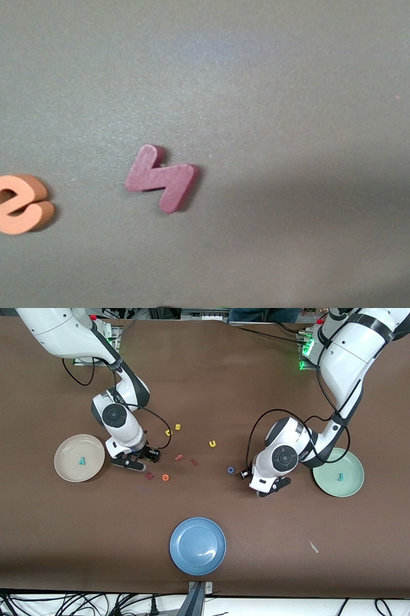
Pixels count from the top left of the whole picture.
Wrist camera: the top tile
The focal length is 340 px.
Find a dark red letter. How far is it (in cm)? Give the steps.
Pixel: (163, 178)
Edge pixels: (133, 164), (188, 193)
Apparent span = sqrt((188 - 133)^2 + (193 - 164)^2) = 62 px
Physical span: about 2.6 cm
Depth = focal length * physical span / apparent span = 340 * 2.6 / 62 = 14.3 cm
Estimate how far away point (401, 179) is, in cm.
13.9
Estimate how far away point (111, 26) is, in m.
0.140
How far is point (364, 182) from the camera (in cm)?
14.0
